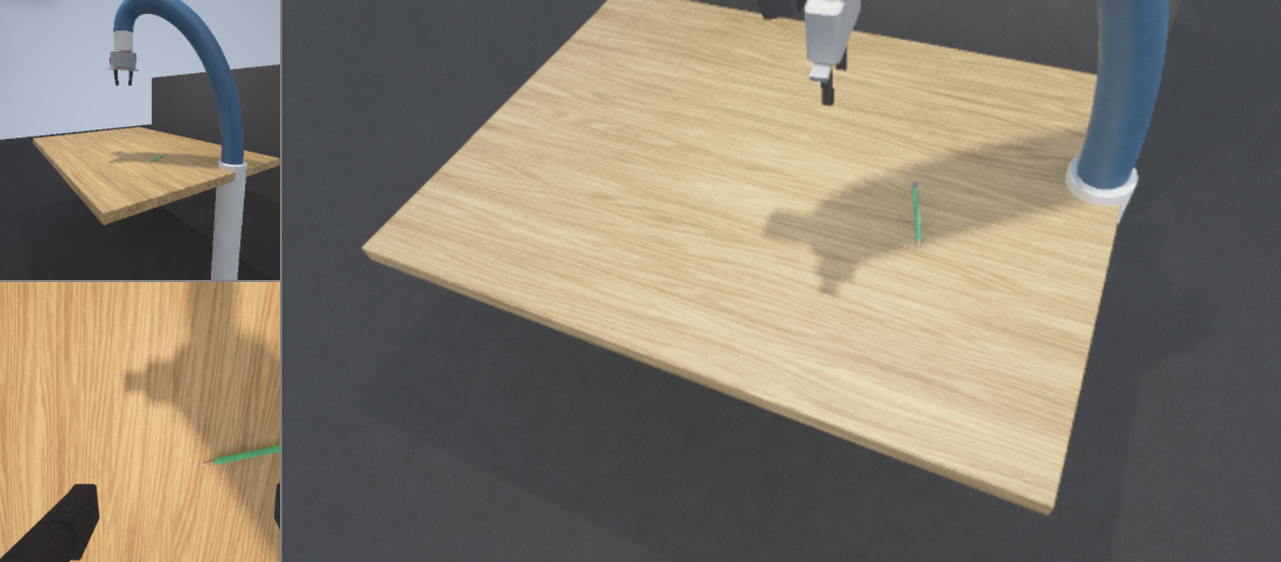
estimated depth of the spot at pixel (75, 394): 37.2 centimeters
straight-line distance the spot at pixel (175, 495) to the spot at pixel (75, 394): 17.9 centimeters
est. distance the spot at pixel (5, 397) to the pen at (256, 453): 31.3 centimeters
